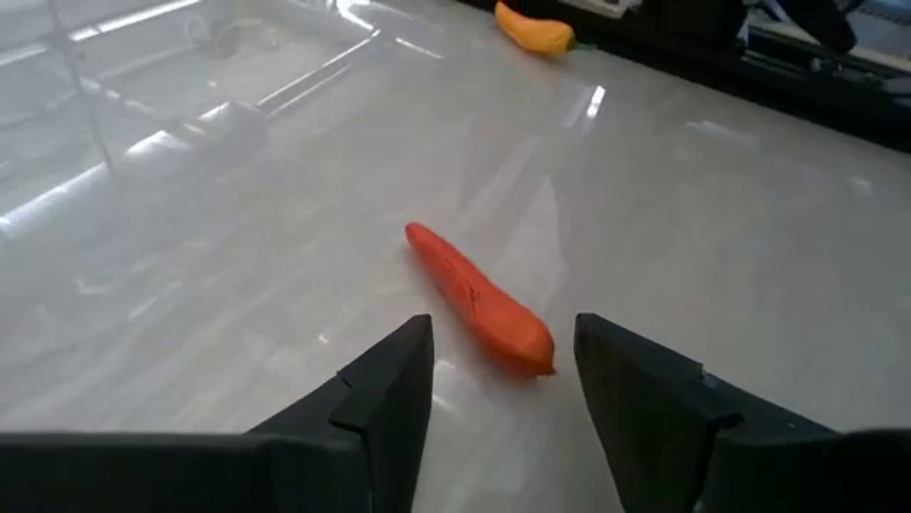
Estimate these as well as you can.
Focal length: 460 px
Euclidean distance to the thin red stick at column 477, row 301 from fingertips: 1.2 cm
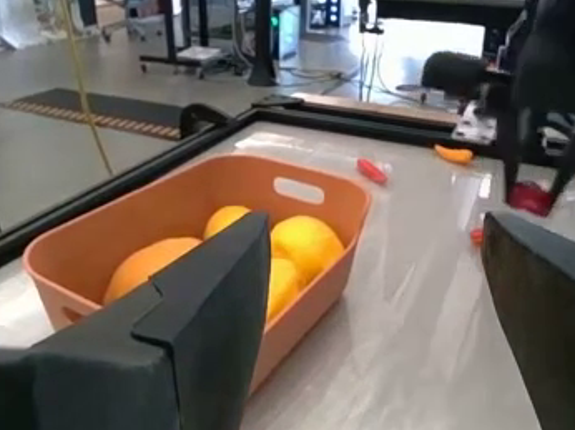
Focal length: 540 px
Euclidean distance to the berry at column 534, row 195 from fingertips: 32.4 cm
